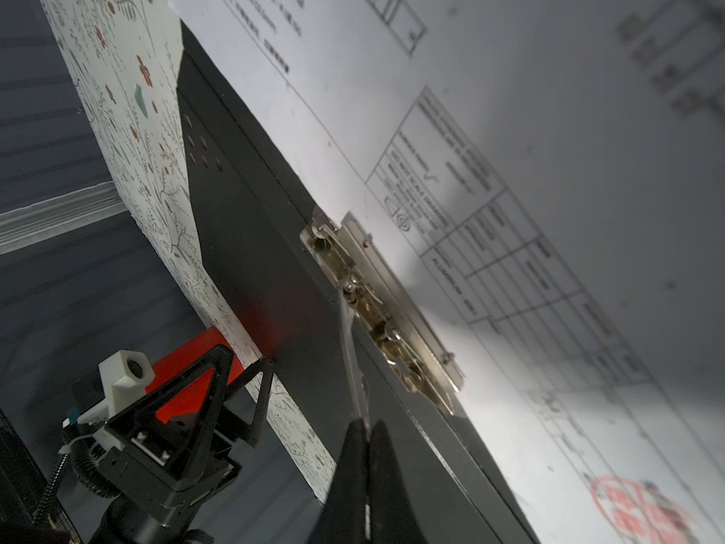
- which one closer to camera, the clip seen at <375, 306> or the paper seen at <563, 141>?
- the paper
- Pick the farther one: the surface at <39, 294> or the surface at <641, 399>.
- the surface at <39, 294>
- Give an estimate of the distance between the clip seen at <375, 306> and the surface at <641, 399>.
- about 3.1 inches
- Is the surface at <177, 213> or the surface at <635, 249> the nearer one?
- the surface at <635, 249>
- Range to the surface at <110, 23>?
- about 8.3 inches
